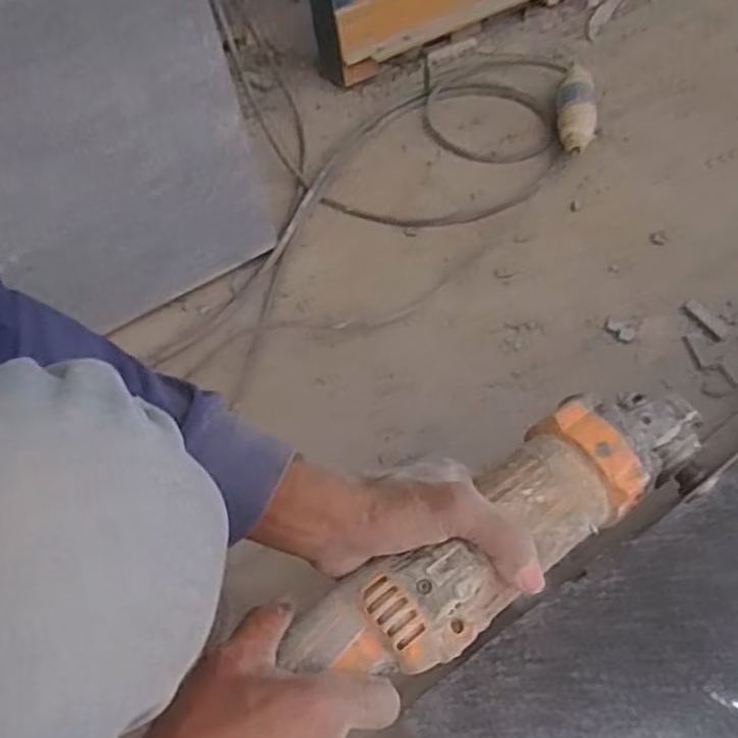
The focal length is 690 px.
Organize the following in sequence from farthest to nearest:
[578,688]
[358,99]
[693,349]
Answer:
[358,99] → [693,349] → [578,688]

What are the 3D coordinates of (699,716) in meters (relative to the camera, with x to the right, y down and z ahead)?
(0.183, 0.193, 0.385)

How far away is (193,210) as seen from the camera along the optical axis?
2.342ft

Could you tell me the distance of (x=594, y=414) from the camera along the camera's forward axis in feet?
1.339

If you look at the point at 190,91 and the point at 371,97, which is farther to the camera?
the point at 371,97

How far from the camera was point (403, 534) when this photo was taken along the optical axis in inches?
14.17

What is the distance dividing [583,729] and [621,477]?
140 millimetres

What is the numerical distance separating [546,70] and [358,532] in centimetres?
87.0

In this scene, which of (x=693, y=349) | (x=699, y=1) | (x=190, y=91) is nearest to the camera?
(x=190, y=91)

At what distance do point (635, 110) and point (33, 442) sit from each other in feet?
3.228

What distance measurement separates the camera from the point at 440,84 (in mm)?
999

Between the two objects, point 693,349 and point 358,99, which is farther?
point 358,99

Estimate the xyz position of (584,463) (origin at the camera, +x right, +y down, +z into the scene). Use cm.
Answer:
(12.2, 5.4, 39.4)

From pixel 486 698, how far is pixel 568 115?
0.736 m

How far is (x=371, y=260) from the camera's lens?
2.654 ft

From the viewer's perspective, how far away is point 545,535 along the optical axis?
379 millimetres

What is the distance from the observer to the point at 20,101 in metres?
0.572

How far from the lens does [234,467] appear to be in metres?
0.350

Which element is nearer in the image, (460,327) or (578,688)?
(578,688)

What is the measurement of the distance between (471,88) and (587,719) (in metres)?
0.857

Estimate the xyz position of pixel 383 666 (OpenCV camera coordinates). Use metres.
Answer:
(0.008, 0.154, 0.359)

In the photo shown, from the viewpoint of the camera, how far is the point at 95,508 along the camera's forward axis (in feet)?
0.584

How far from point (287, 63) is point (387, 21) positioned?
16.5 centimetres
